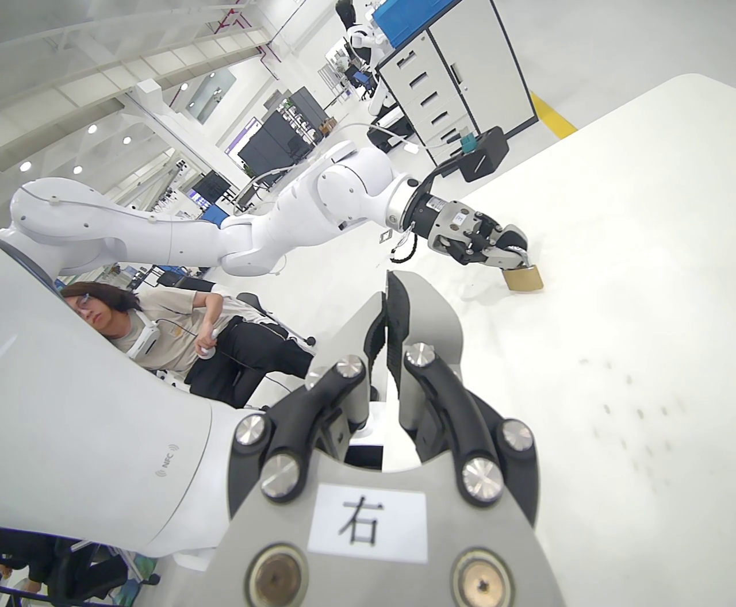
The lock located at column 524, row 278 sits 351 mm from the camera.
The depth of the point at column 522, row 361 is 311 mm.
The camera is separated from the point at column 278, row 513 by 55 mm.
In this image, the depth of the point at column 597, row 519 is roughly 199 mm.
